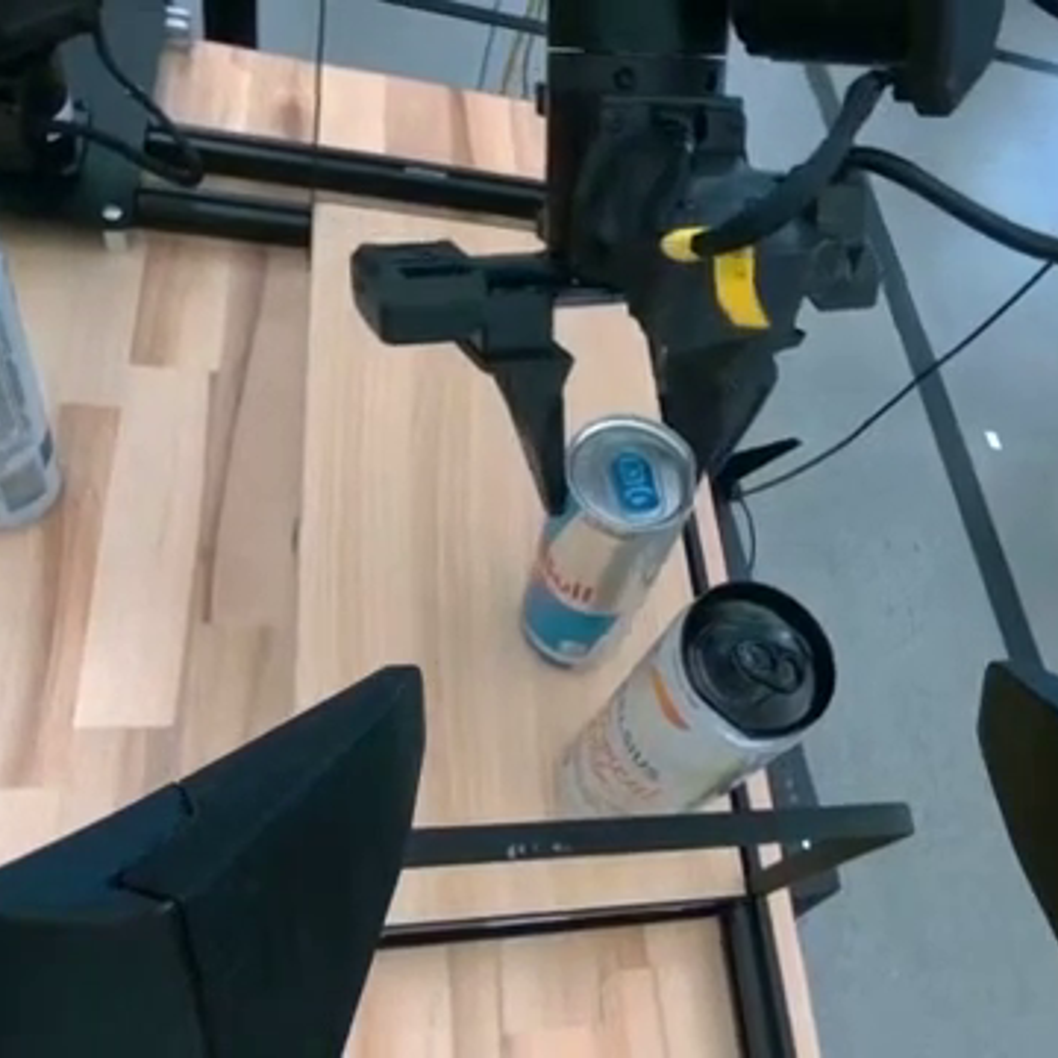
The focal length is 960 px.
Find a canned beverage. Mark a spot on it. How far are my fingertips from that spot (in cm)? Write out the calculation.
Where the fingertips would meet: pixel (717, 696), depth ≈ 10.9 cm
Canned beverage: pixel (609, 539), depth ≈ 36.0 cm
Forward = object depth − fingertip depth = 36.0 − 10.9 = 25.1 cm
Right of the fingertips ≈ -1.6 cm
Down from the fingertips ≈ -1.6 cm
Total distance = √(forward² + right² + down²) = √(25.1² + (-1.6)² + (-1.6)²) = 25.2 cm
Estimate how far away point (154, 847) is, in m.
0.064
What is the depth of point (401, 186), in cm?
62.7
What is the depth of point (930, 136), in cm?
253.8
